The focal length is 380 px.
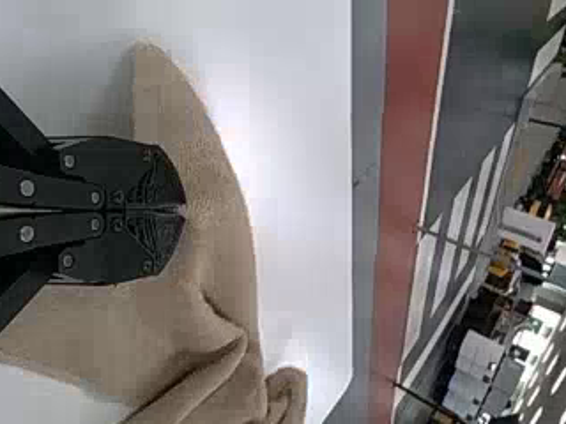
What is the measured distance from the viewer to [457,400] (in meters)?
7.92

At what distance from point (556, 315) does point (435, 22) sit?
877.2 cm

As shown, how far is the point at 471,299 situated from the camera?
8.25 meters

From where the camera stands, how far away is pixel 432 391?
7940 mm

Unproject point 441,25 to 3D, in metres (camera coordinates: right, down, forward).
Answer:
(1.085, -1.281, 2.526)

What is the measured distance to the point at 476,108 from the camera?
387.3cm

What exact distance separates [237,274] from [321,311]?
11.53 inches

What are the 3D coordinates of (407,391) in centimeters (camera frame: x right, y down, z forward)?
(168.9, 243.0, 504.6)

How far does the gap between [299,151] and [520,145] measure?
745.0cm

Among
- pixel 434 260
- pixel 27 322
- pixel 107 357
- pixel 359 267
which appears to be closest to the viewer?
pixel 27 322

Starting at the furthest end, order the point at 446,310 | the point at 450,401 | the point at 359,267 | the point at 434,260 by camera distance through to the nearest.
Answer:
1. the point at 450,401
2. the point at 446,310
3. the point at 434,260
4. the point at 359,267

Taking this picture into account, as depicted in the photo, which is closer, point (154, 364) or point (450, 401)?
point (154, 364)

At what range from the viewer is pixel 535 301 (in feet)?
28.59

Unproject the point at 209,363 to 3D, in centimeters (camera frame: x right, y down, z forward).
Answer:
(-7.3, 15.2, 39.2)

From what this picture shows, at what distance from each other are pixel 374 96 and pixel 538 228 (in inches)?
249.53

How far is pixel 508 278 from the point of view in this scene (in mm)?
8082

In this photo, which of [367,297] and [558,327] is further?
[558,327]

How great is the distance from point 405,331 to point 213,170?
4.83 meters

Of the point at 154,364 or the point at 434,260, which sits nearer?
the point at 154,364

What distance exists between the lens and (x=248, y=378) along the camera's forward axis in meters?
0.44

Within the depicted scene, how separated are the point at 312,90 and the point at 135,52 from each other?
207mm

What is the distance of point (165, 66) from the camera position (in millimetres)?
281

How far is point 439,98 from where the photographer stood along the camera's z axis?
2941 mm
